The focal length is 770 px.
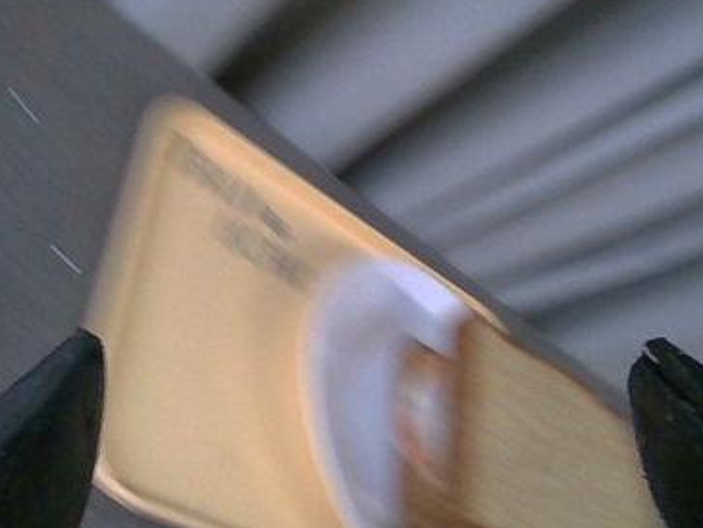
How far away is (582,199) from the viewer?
52.7 centimetres

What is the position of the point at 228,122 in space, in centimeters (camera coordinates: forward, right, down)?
(45.2, -7.4, -8.5)

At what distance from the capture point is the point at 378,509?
1.290 feet

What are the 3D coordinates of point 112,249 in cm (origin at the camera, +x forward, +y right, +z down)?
(34.4, -10.9, -0.6)

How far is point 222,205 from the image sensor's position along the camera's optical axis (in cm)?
41.4

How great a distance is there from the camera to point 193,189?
40.1 centimetres

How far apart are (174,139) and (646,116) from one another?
0.274 meters

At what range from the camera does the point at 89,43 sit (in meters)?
0.393

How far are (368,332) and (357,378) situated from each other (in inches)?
1.18

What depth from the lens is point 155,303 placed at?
349mm

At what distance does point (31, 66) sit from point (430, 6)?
0.692 feet

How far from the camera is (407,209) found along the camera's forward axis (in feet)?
1.799

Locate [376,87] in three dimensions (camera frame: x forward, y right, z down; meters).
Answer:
(0.459, 0.015, -0.106)

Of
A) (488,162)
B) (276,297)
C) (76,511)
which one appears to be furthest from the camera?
(488,162)

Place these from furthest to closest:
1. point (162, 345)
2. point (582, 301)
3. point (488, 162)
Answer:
point (582, 301) → point (488, 162) → point (162, 345)

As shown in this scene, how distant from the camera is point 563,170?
505mm

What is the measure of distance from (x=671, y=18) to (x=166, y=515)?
350 millimetres

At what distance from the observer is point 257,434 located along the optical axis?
0.363m

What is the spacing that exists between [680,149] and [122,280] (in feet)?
1.126

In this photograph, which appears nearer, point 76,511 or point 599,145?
point 76,511

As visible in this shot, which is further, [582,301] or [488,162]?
[582,301]

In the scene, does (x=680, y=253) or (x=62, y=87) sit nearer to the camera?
(x=62, y=87)

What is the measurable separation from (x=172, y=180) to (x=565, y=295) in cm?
36.4
